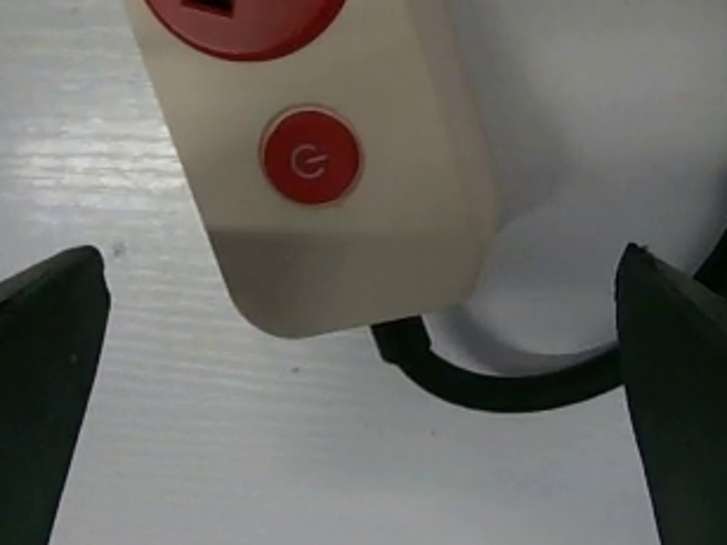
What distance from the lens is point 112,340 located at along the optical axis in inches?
8.17

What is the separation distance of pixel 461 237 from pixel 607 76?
0.140 feet

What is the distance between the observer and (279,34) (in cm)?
14.1

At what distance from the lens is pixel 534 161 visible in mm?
171

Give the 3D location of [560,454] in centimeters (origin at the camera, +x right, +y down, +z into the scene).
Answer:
(4.0, 3.7, 19.4)

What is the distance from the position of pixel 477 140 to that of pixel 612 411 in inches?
2.52

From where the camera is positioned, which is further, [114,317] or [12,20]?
[114,317]

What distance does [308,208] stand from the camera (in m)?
0.154

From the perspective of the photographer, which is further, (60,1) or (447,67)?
(60,1)

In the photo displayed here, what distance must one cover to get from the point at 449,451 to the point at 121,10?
0.112m

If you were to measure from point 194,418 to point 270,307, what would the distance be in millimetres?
58

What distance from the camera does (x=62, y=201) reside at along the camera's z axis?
0.647 feet

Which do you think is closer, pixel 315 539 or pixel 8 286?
pixel 8 286

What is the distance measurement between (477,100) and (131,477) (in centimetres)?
12.0

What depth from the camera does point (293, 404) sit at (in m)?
0.204

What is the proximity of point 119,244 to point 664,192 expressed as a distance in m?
0.111

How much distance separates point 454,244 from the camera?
0.150 meters

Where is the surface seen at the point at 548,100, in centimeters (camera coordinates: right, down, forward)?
(3.4, -3.2, 16.6)

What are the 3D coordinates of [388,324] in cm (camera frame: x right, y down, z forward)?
(0.5, 0.9, 17.4)

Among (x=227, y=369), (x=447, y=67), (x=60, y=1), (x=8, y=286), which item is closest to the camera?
(x=8, y=286)

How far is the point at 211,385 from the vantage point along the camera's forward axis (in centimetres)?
20.6

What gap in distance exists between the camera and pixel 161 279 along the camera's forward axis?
19.9 centimetres

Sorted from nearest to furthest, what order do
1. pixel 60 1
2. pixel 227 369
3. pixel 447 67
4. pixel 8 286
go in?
pixel 8 286 < pixel 447 67 < pixel 60 1 < pixel 227 369
